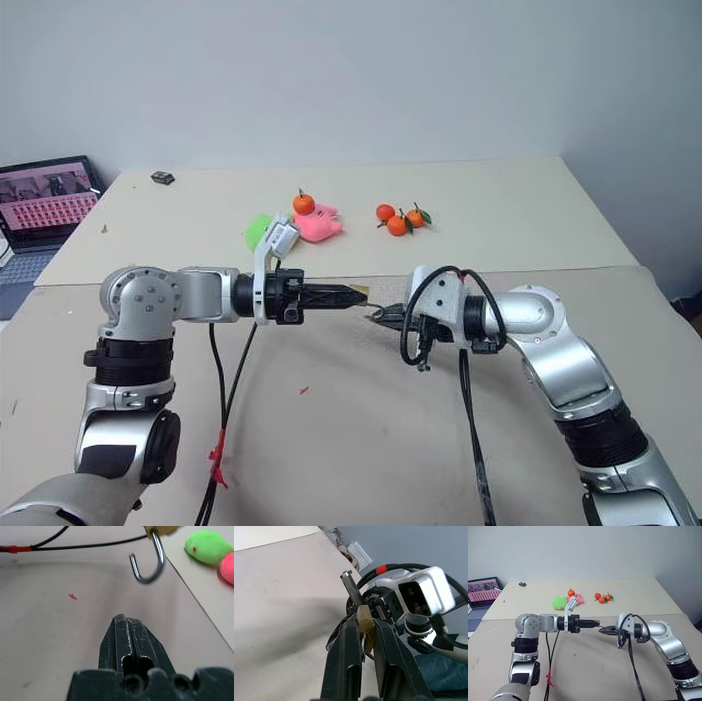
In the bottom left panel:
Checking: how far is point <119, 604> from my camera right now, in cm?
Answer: 22.7 cm
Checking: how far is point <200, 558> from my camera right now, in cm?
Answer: 32.6 cm
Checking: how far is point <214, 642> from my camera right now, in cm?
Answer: 21.4 cm
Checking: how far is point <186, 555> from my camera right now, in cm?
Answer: 34.4 cm
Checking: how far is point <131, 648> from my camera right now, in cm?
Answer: 6.4 cm
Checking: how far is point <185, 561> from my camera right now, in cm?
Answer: 33.0 cm
